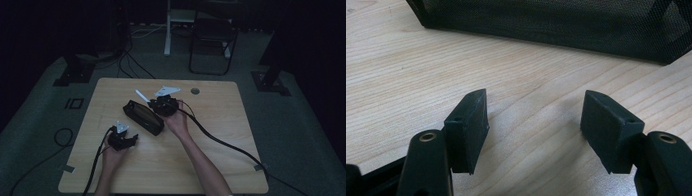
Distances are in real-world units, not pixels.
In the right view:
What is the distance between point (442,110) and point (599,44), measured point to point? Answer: approx 0.117 m
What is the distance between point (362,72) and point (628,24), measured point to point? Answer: approx 0.182 m
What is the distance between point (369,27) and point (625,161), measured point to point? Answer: approx 0.202 m
